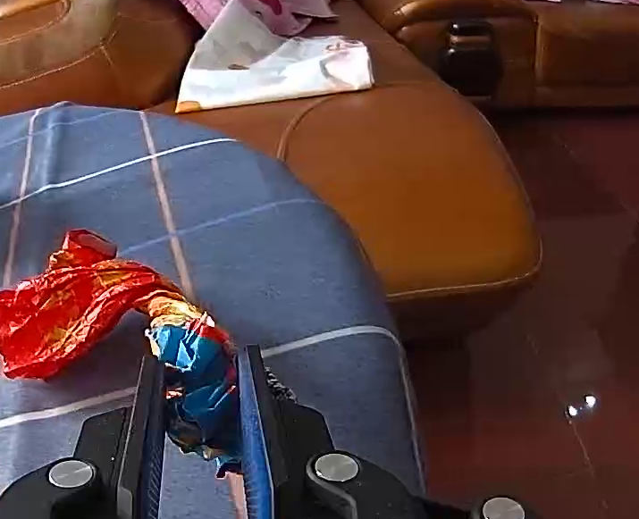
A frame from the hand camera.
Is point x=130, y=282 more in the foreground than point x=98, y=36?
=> Yes.
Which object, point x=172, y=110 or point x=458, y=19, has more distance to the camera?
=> Point x=458, y=19.
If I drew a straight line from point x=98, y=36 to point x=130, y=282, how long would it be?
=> Approximately 98.8 cm.
